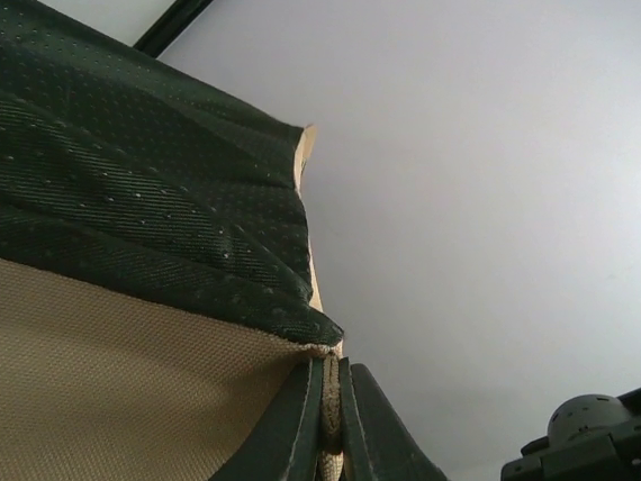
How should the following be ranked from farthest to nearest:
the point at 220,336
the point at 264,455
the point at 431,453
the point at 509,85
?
the point at 431,453
the point at 509,85
the point at 220,336
the point at 264,455

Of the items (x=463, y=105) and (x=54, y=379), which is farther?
(x=463, y=105)

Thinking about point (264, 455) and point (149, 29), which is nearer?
point (264, 455)

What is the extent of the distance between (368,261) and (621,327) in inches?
14.34

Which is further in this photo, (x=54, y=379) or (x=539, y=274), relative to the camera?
(x=539, y=274)

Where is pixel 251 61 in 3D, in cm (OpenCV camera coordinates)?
(-11.2, -29.2, 71.3)

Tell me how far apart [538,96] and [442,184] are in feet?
0.57

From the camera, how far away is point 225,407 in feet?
0.37

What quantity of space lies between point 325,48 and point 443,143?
232 mm

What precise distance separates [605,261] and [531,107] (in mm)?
233

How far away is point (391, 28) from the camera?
0.64 m

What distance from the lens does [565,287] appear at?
614 millimetres

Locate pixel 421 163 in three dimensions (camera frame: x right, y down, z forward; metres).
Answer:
(0.149, -0.114, 0.651)

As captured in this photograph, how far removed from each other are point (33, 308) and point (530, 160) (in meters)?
0.62

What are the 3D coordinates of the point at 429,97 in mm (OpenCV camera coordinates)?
(157, -208, 633)

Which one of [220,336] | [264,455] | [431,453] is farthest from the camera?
[431,453]

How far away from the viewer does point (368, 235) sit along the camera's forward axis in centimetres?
69.4

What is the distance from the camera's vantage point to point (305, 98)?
2.274ft

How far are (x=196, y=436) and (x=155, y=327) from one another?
3.1cm

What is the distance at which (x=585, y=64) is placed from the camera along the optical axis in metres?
0.56

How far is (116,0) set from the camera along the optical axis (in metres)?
0.66

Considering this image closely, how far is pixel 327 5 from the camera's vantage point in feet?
2.16

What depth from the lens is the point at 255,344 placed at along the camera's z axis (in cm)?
10.7
